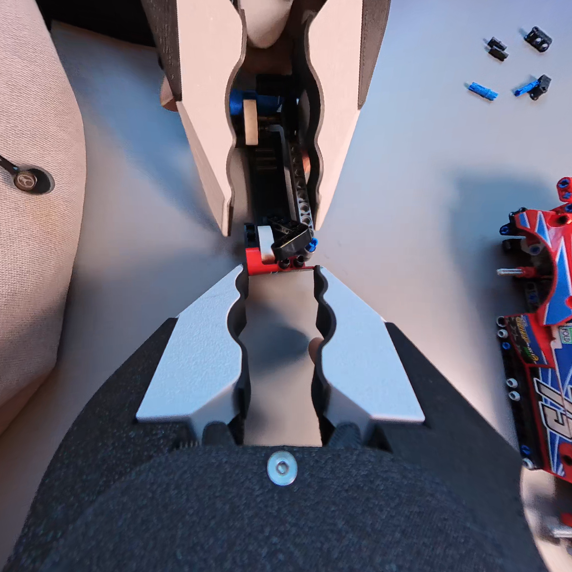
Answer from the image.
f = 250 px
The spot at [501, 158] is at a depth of 0.212 metres.
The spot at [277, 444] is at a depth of 0.142 metres.
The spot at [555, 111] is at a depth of 0.233 metres.
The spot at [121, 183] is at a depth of 0.160 metres.
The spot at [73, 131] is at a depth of 0.140 metres.
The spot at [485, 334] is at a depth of 0.176 metres.
